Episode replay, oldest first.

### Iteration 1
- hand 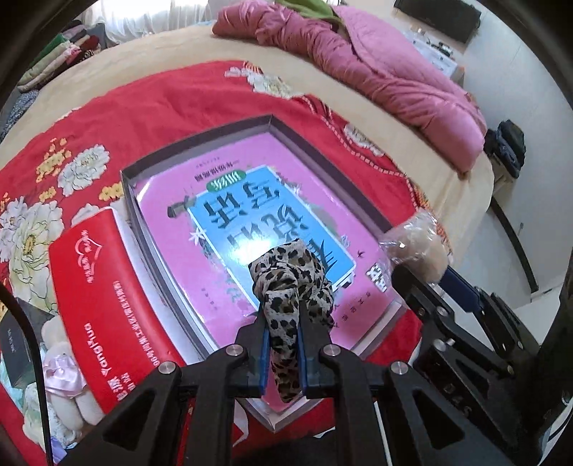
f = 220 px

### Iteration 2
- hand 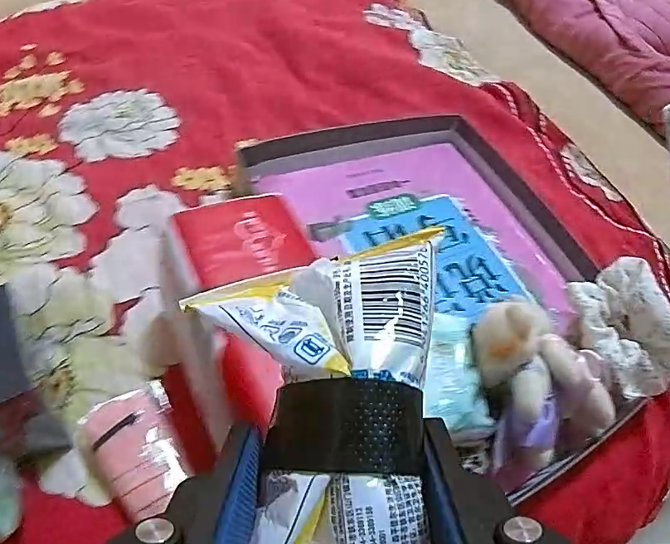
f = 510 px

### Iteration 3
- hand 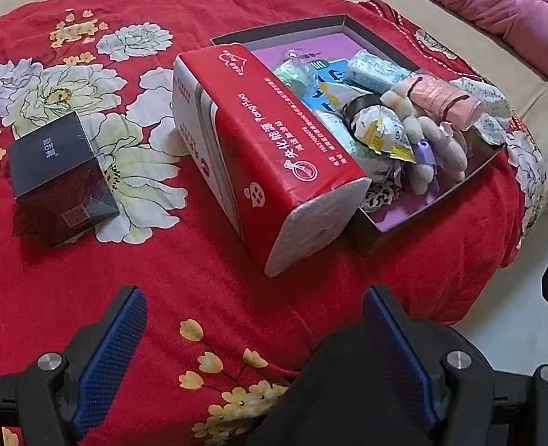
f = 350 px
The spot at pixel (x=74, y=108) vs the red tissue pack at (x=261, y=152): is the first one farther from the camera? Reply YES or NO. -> YES
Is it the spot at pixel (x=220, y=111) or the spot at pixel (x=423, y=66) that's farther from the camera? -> The spot at pixel (x=423, y=66)
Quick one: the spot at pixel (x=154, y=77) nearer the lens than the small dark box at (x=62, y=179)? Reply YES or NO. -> NO
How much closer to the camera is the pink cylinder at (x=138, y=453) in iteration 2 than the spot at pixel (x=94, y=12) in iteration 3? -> 21.4 cm
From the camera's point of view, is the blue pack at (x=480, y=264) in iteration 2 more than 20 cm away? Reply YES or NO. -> YES
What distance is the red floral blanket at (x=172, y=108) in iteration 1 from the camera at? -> 29.9 cm
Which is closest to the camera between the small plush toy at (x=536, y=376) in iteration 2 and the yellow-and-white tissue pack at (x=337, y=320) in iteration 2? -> The yellow-and-white tissue pack
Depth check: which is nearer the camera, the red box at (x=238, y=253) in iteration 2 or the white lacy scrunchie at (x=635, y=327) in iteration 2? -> The red box
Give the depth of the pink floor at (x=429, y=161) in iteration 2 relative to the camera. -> 44.9 cm
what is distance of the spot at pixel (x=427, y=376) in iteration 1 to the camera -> 7.4 cm
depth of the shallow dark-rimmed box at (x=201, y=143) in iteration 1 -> 24.6 cm
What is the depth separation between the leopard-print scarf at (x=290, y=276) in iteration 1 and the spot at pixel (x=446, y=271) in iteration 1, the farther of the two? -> 3.8 cm
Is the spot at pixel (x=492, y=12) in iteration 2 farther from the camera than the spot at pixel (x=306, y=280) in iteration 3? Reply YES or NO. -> YES
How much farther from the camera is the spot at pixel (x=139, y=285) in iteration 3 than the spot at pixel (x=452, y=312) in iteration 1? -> 15.5 cm
